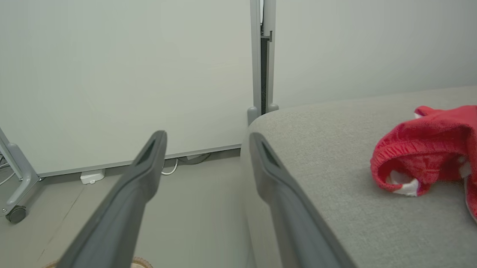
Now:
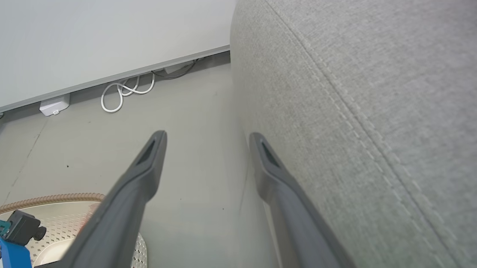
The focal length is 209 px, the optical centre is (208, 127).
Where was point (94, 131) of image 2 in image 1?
hidden
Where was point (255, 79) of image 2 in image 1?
[254, 190]
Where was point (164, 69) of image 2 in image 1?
[186, 156]
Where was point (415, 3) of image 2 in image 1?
[326, 170]
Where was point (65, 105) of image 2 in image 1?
[101, 177]
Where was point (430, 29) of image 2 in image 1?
[327, 187]
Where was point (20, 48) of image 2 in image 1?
[85, 133]
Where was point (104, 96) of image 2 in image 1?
hidden
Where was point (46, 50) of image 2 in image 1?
[103, 136]
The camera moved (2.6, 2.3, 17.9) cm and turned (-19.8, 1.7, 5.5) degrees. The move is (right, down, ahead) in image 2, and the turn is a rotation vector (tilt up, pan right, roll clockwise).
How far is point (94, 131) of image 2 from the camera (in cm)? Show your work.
In image 1: hidden, so can't triangulate
Depth ≈ 64.1 cm
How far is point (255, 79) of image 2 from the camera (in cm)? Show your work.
In image 1: (254, 190)
Lens distortion: small
With the camera's turn undone = (254, 190) rotated by (19.8, -1.7, -5.5) degrees = (248, 112)
Parallax in y = 112 − 79 = 33 px
Pixels from centre = 112 − 127 = -15 px
Depth = (focal length × move down − pixels from centre × move ahead) ÷ parallax = (209 × 2.3 − (-15) × 17.9) ÷ 33 = (480.7 − (-268.5)) ÷ 33 = 749.2 ÷ 33 = 22.7 cm
